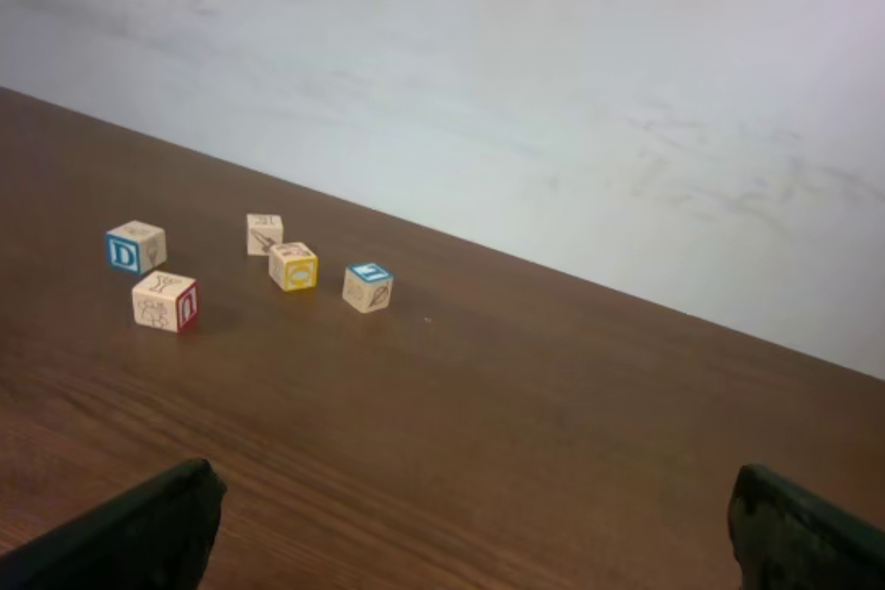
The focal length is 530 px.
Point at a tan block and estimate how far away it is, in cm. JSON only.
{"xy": [166, 295], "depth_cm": 36.5}
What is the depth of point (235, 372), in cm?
36.0
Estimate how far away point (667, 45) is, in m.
0.51
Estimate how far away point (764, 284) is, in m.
0.58
